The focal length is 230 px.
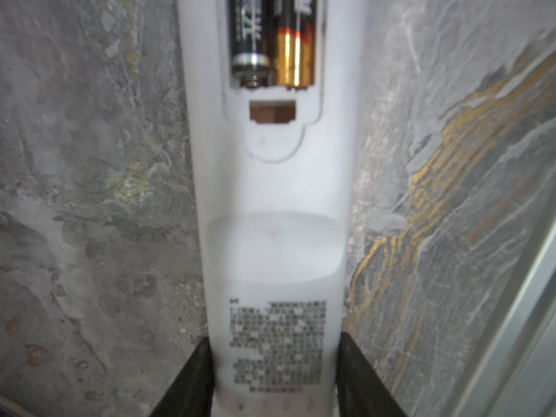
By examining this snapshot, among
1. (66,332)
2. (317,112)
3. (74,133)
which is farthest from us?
(66,332)

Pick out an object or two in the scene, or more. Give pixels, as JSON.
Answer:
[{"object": "remote", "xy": [272, 230]}]

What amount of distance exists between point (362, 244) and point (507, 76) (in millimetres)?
68

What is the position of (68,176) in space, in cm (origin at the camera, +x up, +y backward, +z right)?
(1.1, -8.7, -8.0)

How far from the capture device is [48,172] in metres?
0.09

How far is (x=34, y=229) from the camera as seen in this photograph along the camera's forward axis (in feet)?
0.31

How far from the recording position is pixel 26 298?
103 millimetres

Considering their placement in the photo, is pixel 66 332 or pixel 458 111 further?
pixel 66 332

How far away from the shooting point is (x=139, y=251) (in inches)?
3.75

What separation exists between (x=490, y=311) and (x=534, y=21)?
3.92 inches

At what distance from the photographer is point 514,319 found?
0.10 metres

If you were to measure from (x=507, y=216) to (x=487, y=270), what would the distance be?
0.02m

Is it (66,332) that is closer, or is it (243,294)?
(243,294)

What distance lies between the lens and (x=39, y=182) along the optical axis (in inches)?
3.47

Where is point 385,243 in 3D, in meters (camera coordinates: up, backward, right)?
(-0.013, -0.093, 0.042)

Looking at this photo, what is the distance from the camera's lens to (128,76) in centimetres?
7.8

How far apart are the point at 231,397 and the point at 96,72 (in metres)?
0.11

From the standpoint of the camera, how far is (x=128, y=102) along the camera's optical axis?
8.0cm
